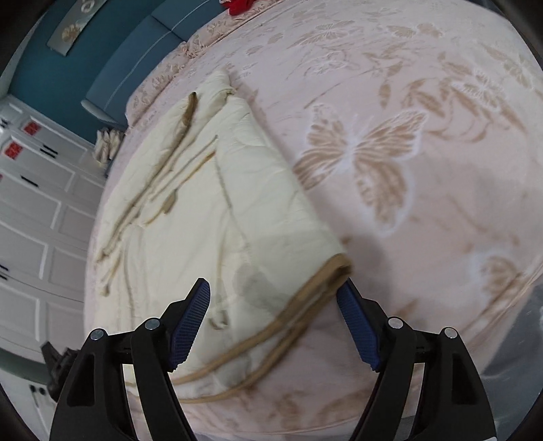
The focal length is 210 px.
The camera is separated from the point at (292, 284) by 10.7 centimetres.
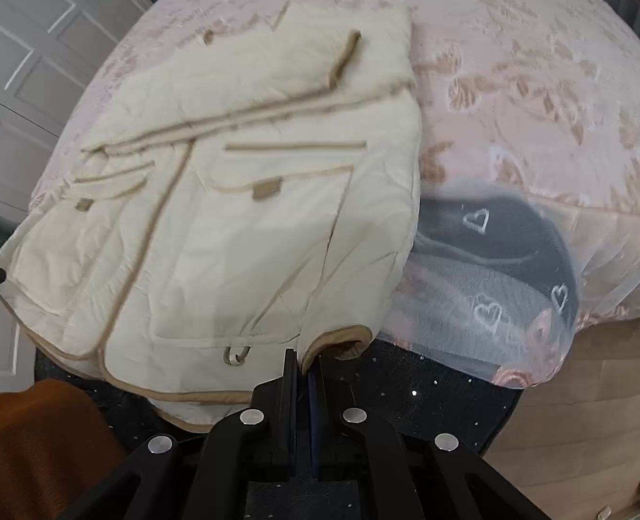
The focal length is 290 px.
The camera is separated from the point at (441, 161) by 25.4 centimetres.
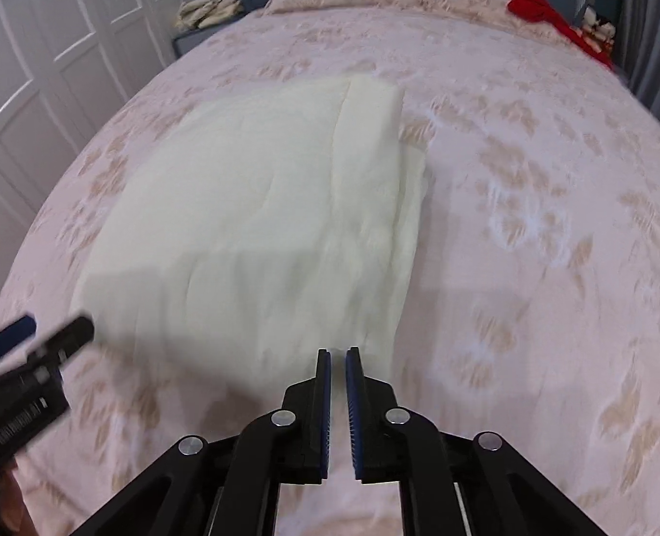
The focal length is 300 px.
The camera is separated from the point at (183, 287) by 14.8 centimetres.
